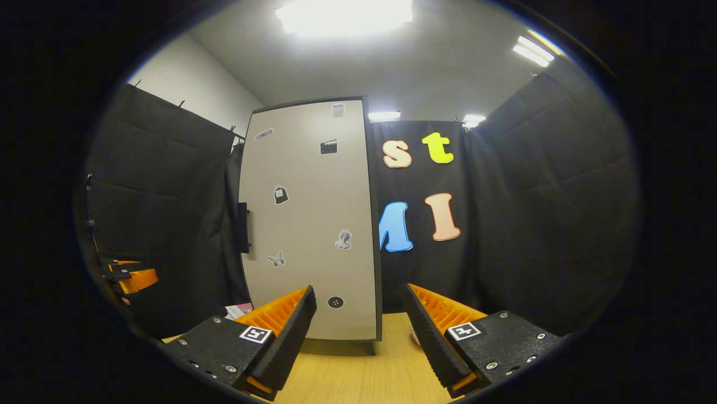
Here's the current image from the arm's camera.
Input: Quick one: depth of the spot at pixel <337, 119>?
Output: Its depth is about 18 in.
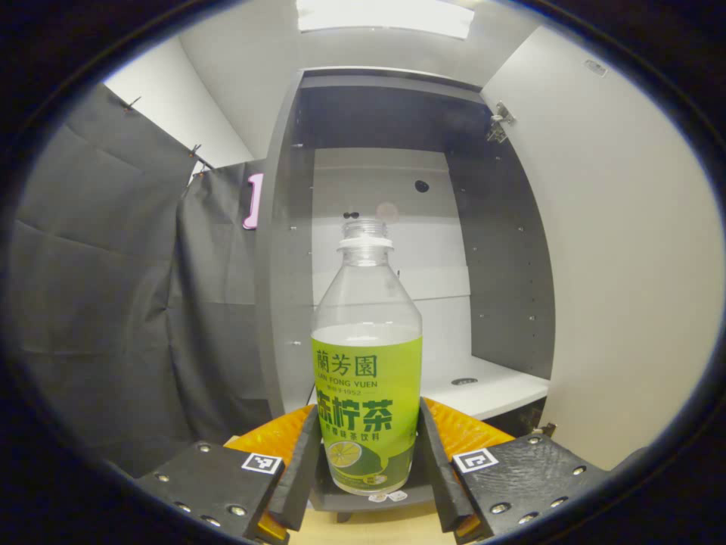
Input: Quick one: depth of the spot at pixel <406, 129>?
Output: Its depth is about 19 in.
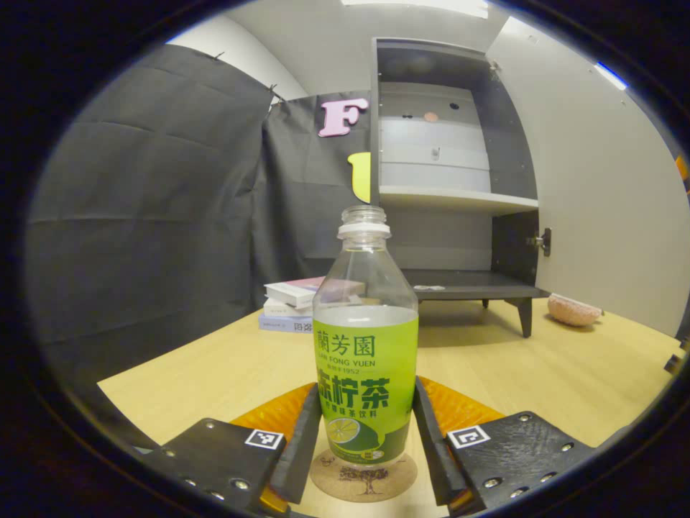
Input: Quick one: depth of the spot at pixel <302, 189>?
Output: Its depth is about 41 in.
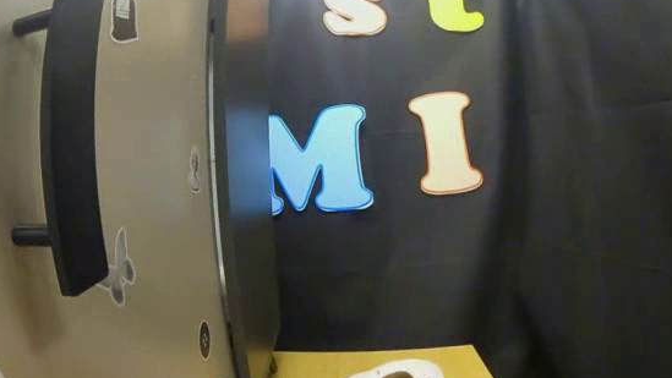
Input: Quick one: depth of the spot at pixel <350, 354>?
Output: Its depth is about 30 in.
